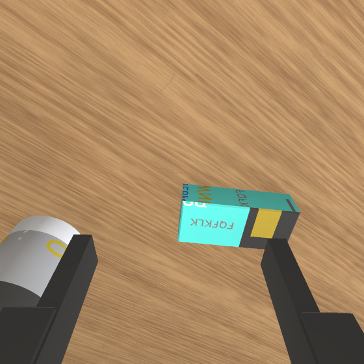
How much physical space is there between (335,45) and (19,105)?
0.162 meters

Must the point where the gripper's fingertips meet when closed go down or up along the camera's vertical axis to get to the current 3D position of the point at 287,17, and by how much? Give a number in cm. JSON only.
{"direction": "up", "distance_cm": 10.9}

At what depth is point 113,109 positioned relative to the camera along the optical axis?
0.443 ft

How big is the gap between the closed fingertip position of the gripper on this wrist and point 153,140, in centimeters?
6.2

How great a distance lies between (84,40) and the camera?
0.119 metres

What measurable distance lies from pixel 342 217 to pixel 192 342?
191 millimetres

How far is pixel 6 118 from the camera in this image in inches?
5.49

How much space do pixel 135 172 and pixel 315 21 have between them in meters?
0.118

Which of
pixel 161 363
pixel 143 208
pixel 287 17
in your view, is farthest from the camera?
pixel 161 363

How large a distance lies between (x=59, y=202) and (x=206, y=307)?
153mm

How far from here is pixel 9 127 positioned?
0.466ft

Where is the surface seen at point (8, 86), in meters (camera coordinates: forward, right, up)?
(0.131, -0.090, 0.049)

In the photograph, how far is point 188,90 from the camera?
0.424ft

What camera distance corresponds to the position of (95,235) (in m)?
0.183

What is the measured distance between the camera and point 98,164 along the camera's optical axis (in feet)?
0.502

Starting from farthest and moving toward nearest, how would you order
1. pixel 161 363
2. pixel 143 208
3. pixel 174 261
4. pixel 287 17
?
pixel 161 363 → pixel 174 261 → pixel 143 208 → pixel 287 17

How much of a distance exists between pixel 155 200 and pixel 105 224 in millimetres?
42

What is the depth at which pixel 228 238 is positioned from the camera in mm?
154

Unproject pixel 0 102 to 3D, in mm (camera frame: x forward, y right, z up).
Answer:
(135, -97, 43)

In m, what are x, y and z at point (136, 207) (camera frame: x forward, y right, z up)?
(0.169, -0.030, -0.017)

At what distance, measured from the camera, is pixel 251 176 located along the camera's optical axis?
15.4 cm

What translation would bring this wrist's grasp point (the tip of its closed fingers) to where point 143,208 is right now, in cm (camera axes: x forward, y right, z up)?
(3.2, -2.4, 1.8)

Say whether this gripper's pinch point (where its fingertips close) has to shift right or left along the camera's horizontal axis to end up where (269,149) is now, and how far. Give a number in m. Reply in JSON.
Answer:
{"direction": "right", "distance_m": 0.052}

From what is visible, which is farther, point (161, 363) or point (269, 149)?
point (161, 363)

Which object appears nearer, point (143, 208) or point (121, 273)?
point (143, 208)

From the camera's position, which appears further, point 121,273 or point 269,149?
point 121,273

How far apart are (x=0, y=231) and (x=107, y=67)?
14.5 centimetres
